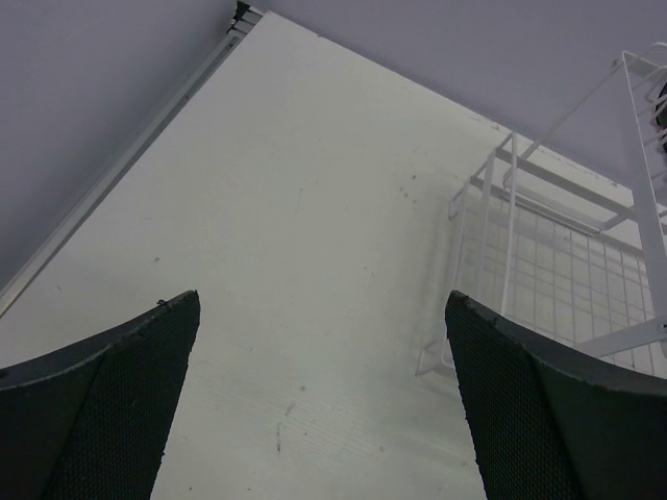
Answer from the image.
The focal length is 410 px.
The camera is separated from the spot at pixel column 77, row 472 by 7.7 centimeters.
The direct distance between the spot at pixel column 77, row 472 and the spot at pixel column 164, row 205 works out to 40.1 centimeters.
The distance between the lens and the spot at pixel column 469, row 275 is 51.1 centimeters.
The estimated depth of the spot at pixel column 480, row 197 from the camera is 58.5 centimeters.
